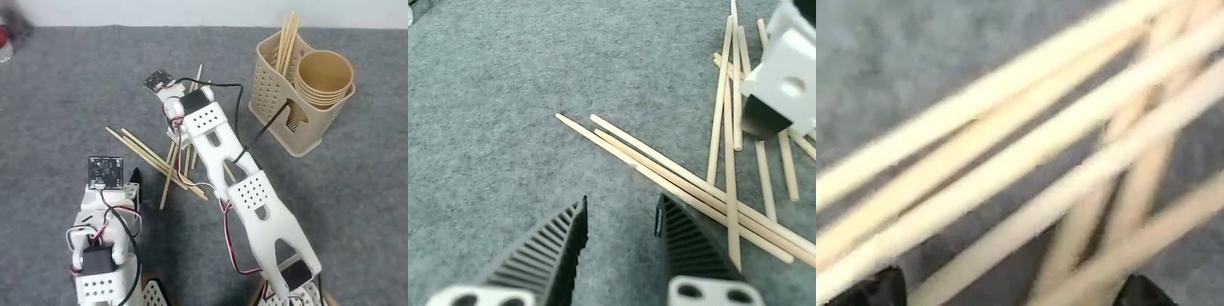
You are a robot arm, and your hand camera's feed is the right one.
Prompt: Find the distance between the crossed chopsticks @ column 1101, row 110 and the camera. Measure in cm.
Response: 12

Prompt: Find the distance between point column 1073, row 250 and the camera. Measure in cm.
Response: 12

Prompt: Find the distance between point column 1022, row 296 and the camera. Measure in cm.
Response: 13

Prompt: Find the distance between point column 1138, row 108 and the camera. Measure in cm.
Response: 12

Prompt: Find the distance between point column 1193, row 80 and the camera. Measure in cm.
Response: 12

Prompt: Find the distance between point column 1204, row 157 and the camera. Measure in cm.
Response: 12

